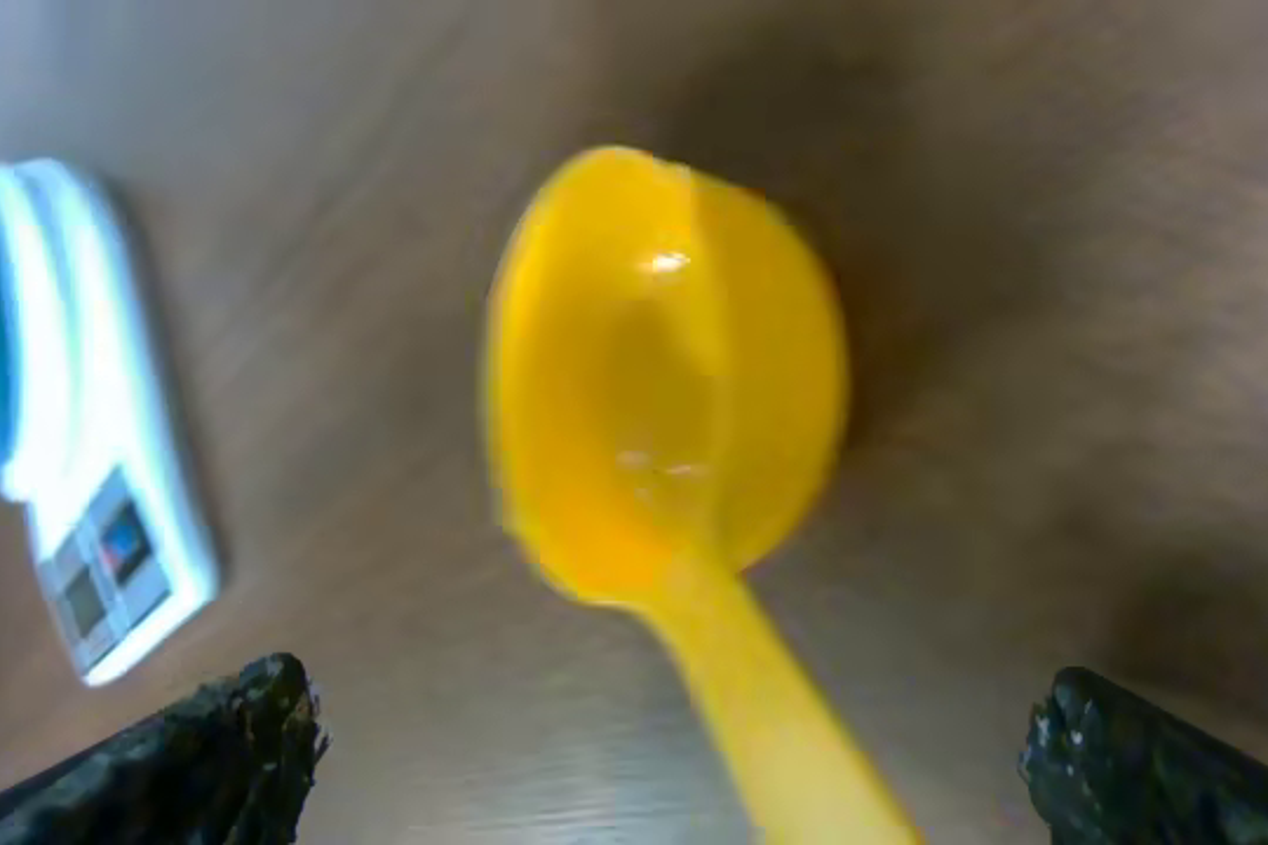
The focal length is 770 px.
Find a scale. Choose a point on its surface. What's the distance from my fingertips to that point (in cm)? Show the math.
Where the fingertips would meet: pixel (681, 700), depth: about 9.5 cm
Scale: pixel (92, 470), depth: about 30.3 cm
Ahead = object depth - fingertip depth = 30.3 - 9.5 = 20.8 cm
Right of the fingertips: about -23.7 cm
Down from the fingertips: about -1.5 cm
Total distance = sqrt(ahead^2 + right^2 + down^2) = sqrt(20.8^2 + (-23.7)^2 + (-1.5)^2) = 31.6 cm
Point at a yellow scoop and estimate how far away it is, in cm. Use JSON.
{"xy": [668, 360], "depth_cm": 12.9}
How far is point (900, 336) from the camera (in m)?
0.117
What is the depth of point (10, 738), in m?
0.544
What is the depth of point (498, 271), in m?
0.175
